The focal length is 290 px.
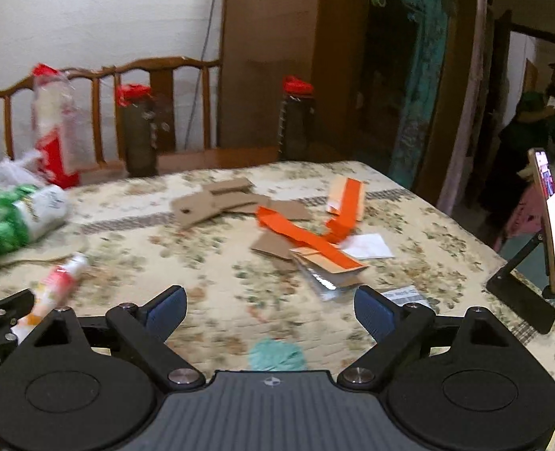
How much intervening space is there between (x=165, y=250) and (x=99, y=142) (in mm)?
794

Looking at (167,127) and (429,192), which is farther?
(429,192)

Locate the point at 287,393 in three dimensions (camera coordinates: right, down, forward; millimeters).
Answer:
(2, 34, 53)

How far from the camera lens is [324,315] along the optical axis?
10.67 inches

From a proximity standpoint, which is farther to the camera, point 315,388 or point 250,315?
point 250,315

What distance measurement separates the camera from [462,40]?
0.903 metres

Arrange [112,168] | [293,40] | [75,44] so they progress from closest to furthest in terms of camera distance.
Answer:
[112,168], [293,40], [75,44]

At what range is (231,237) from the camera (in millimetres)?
367

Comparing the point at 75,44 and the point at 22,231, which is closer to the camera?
the point at 22,231

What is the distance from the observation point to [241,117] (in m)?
1.232

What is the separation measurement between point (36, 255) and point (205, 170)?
13.40 inches

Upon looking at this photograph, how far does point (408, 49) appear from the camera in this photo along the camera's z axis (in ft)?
2.874

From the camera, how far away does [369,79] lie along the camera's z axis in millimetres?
835

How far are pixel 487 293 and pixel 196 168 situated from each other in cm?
53.2

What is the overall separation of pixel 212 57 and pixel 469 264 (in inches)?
56.60

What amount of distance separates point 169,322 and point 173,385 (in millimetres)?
60

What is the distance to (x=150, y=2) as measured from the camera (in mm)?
1010

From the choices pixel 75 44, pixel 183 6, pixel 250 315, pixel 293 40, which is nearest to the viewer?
pixel 250 315

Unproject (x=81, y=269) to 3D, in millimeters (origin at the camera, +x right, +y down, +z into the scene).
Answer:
(-213, 50, 273)

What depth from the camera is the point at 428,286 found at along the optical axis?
0.309 metres

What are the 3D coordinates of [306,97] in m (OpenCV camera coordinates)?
(0.060, -0.257, 0.559)

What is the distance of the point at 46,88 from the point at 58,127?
0.079 m

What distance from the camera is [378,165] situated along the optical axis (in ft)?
3.498
